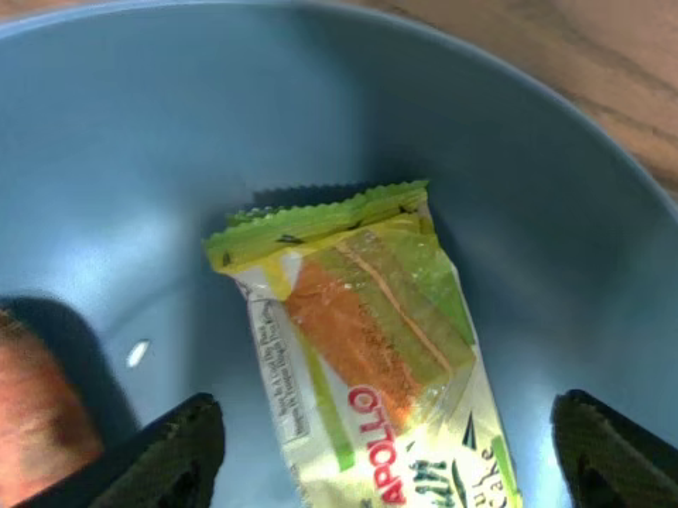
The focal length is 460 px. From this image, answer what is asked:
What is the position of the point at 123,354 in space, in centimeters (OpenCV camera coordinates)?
(-5.2, 2.5, 11.7)

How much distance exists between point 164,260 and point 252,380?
38 mm

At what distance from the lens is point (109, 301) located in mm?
114

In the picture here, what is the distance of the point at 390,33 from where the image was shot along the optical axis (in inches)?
3.22

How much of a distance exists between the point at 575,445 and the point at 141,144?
4.16 inches

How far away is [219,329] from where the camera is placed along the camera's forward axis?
122 mm

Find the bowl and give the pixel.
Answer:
(593,225)

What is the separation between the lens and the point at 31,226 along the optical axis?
0.101 meters

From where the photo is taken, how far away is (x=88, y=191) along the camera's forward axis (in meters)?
0.102

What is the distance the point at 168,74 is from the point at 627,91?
13.7 cm

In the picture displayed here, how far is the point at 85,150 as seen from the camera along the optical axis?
96 millimetres

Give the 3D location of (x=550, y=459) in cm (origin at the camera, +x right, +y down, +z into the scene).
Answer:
(5.9, 5.8, 12.3)

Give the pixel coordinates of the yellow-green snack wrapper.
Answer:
(369, 352)

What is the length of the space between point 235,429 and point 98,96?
0.083 meters

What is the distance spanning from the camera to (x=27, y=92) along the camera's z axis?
0.275 feet

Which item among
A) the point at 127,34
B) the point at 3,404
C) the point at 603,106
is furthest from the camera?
the point at 603,106

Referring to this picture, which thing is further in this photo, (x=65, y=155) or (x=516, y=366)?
(x=516, y=366)

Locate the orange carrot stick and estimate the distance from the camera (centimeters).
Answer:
(20, 409), 10.8 centimeters

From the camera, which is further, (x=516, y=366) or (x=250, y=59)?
(x=516, y=366)

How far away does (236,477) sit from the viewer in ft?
0.393
